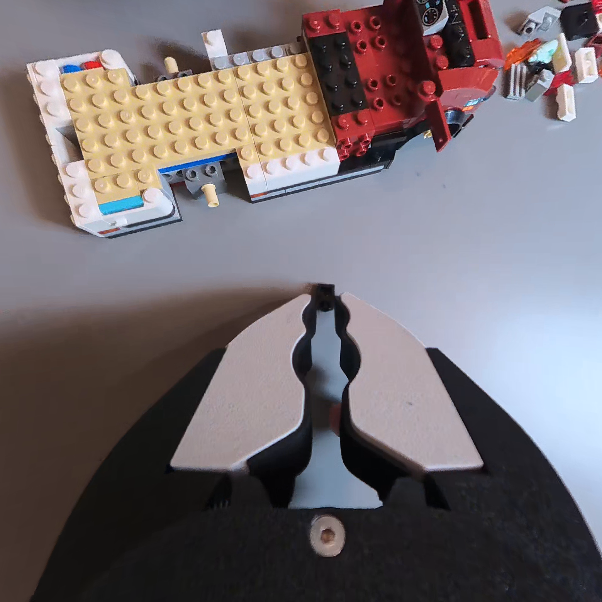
Input: Checking: how far is point 141,46 from point 519,363?
A: 58.1 centimetres
B: 23.6 centimetres
C: 91.3 centimetres
D: 37.0 centimetres
Output: B: 23.6 centimetres
Input: Relative to the camera, is point 92,174 farther off than point 141,46?
A: Yes
B: No
Output: B: No
Input: Depth of point 519,363 from the viewer?
A: 25.2 centimetres
B: 14.8 centimetres
Output: B: 14.8 centimetres
Input: Does point 499,14 appear closer to the camera than point 376,54 in this picture?
A: No
B: Yes
Output: A: No
Input: point 77,164 further than 6.3 centimetres from cam
A: No
B: Yes
Output: B: Yes
Input: Depth reading at point 287,58?
A: 6.3 centimetres
B: 29.5 centimetres
C: 13.6 centimetres
Output: C: 13.6 centimetres
